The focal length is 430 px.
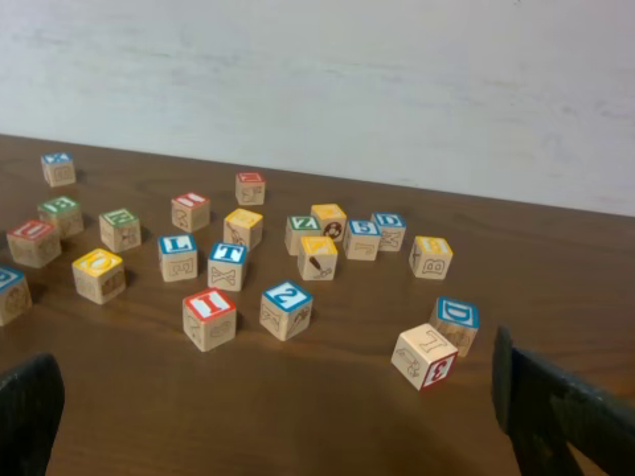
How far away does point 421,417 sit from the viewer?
296 mm

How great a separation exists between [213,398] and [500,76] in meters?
0.505

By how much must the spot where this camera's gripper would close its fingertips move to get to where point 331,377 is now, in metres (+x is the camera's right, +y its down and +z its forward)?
(0.019, 0.066, 0.217)

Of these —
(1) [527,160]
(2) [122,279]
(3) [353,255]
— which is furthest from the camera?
(1) [527,160]

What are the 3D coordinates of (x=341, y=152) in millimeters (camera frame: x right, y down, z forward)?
(33, -120, 609)

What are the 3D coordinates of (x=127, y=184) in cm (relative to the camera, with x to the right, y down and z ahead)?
(-24.0, -6.8, 52.1)

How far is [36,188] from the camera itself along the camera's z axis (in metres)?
0.484

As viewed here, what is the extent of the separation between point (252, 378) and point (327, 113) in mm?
392

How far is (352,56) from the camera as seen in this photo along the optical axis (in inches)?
21.41

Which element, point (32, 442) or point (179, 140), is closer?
point (32, 442)

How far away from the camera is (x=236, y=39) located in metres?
0.535

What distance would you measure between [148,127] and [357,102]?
11.70 inches

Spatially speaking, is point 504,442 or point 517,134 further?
point 517,134

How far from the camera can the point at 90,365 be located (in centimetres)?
28.6

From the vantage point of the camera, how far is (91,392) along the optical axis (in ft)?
0.881

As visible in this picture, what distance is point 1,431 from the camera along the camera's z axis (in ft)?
0.218

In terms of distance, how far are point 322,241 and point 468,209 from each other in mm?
273

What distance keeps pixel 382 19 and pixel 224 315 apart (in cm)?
41.1

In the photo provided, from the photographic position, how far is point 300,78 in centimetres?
55.9

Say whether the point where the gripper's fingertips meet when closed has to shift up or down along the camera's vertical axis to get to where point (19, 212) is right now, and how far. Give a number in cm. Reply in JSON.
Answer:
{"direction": "up", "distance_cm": 6.3}

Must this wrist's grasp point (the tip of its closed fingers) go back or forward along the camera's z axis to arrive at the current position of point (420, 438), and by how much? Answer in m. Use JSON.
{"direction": "forward", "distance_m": 0.187}

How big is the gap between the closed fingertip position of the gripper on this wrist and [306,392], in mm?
216

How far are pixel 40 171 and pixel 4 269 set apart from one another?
26.8 cm

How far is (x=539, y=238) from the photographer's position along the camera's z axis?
0.548 m

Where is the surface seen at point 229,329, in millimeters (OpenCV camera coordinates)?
(-67, 69, 319)

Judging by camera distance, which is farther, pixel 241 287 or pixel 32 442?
pixel 241 287

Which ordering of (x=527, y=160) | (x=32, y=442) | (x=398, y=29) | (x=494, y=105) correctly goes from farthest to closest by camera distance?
1. (x=527, y=160)
2. (x=494, y=105)
3. (x=398, y=29)
4. (x=32, y=442)
